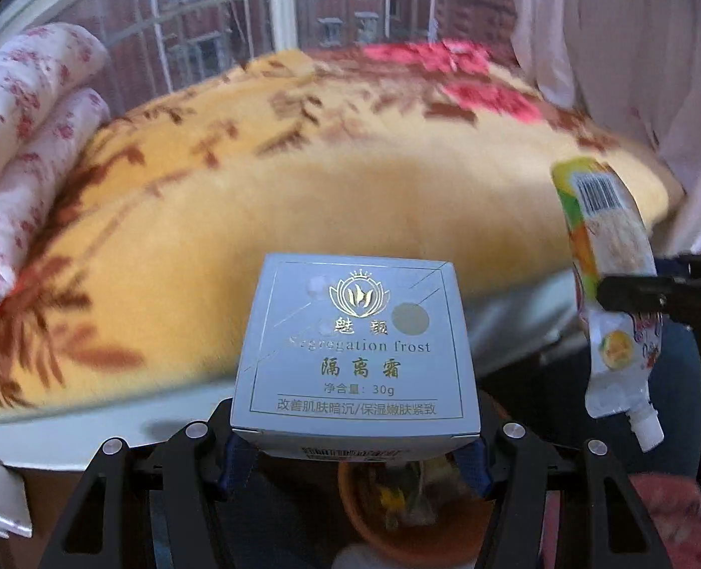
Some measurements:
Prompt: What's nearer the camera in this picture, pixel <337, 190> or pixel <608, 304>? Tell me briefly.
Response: Comparing pixel <337, 190> and pixel <608, 304>, the smaller distance from the camera belongs to pixel <608, 304>.

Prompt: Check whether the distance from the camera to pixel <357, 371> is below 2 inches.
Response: No.

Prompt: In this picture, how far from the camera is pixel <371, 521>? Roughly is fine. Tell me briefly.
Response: From the viewpoint of this photo, pixel <371, 521> is 13 inches away.

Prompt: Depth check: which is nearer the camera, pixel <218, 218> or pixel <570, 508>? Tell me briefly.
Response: Between pixel <218, 218> and pixel <570, 508>, the one more in the foreground is pixel <570, 508>.

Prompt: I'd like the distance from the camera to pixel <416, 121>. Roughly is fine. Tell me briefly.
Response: The camera sees pixel <416, 121> at a depth of 14 inches.

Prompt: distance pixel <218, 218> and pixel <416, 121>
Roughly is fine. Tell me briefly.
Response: The distance of pixel <218, 218> from pixel <416, 121> is about 12 inches.

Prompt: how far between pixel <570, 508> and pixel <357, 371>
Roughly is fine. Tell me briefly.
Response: Pixel <570, 508> and pixel <357, 371> sit about 3 inches from each other.

